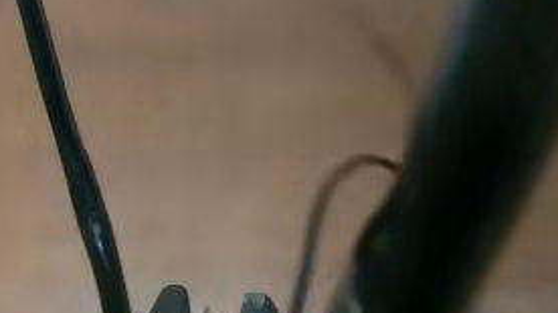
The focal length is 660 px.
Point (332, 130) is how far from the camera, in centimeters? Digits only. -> 40.8
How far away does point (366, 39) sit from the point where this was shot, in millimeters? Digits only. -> 414
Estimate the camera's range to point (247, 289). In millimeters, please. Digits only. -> 396
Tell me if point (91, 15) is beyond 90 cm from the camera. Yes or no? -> no
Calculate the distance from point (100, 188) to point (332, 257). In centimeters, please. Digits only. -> 14.8
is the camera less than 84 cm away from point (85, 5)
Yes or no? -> yes
